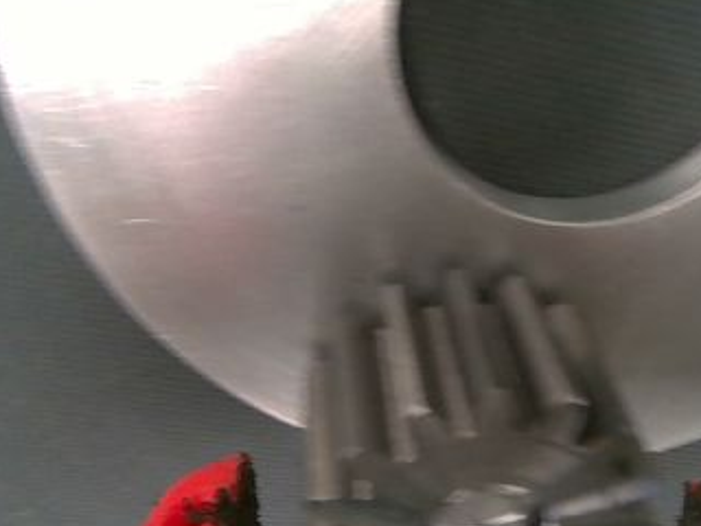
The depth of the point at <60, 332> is 11.7 centimetres.
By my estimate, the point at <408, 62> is 10.0 centimetres from the camera.
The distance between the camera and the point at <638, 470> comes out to 8.7 centimetres.
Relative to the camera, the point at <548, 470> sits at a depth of 8.6 centimetres.
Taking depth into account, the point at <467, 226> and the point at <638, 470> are 3.5 centimetres apart.
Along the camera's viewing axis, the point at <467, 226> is 10.4 centimetres out.
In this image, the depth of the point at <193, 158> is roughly 9.7 centimetres.
